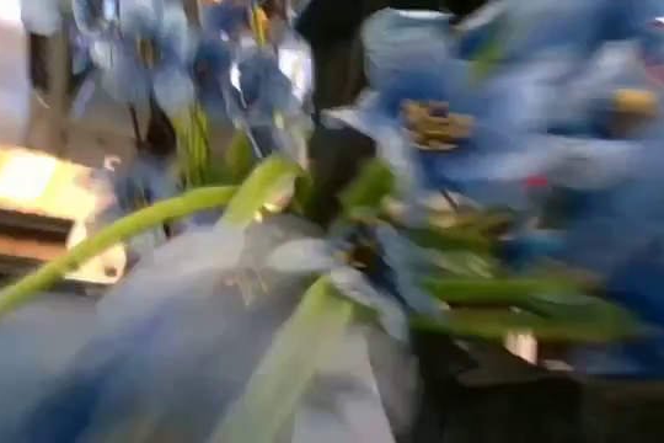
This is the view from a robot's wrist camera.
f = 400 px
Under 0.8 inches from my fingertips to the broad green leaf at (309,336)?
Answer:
nope
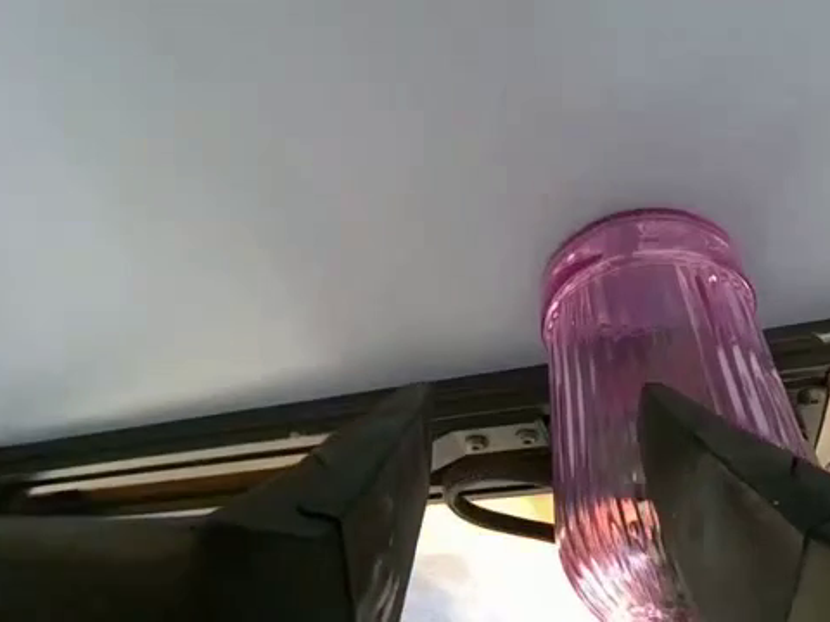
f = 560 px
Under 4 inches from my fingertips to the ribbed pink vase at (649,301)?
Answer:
yep
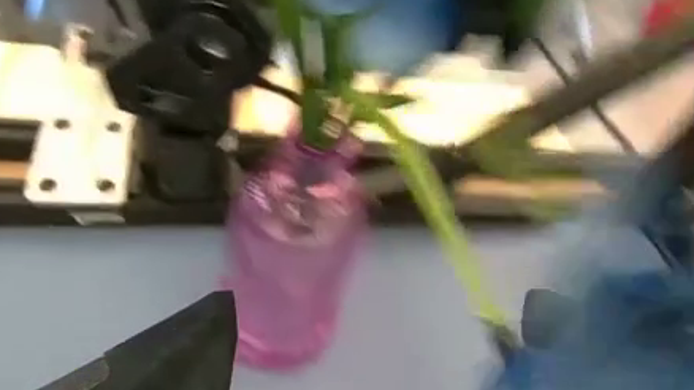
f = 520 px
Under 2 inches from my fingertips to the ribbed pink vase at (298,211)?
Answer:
nope
